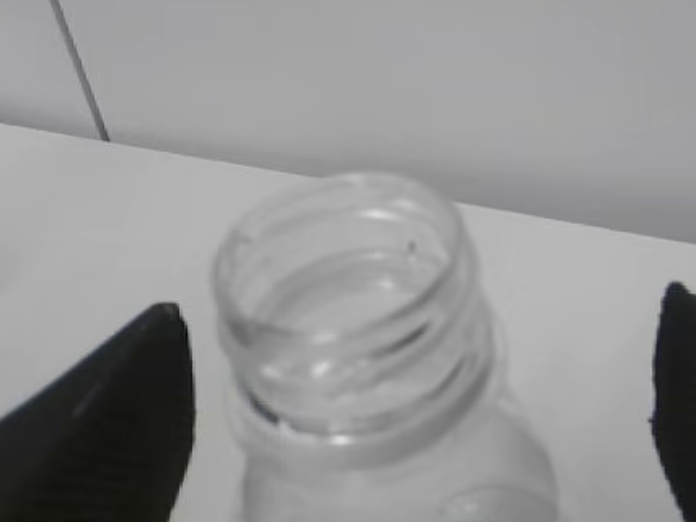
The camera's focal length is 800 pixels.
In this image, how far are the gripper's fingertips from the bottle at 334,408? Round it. 7 inches
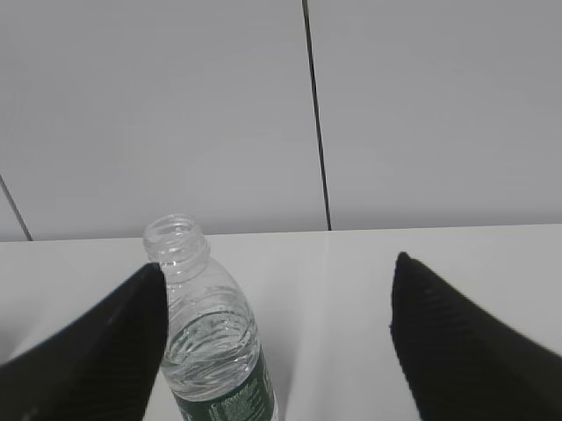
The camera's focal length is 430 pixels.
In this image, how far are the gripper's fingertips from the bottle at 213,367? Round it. 6 inches
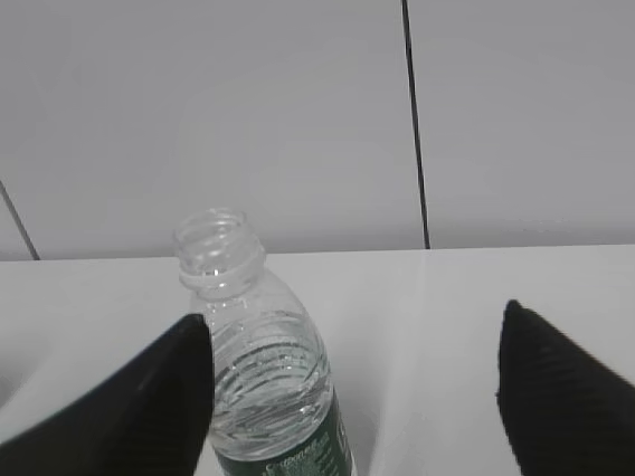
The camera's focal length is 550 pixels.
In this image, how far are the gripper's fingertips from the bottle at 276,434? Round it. 5 inches
